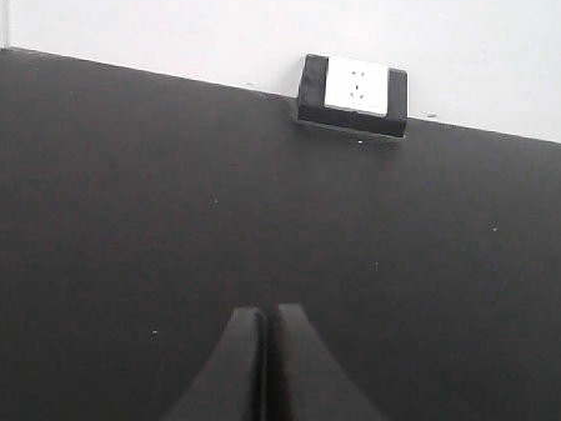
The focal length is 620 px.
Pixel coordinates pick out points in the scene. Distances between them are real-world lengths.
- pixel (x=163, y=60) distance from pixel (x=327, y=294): 0.501 metres
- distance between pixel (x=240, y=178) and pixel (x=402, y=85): 0.317 metres
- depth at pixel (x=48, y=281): 0.450 metres
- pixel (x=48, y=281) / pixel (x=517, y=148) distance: 0.664 metres
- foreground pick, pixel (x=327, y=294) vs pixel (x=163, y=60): pixel (x=327, y=294)
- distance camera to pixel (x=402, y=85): 0.839 metres
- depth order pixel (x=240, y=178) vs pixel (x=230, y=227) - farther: pixel (x=240, y=178)
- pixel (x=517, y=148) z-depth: 0.866 metres
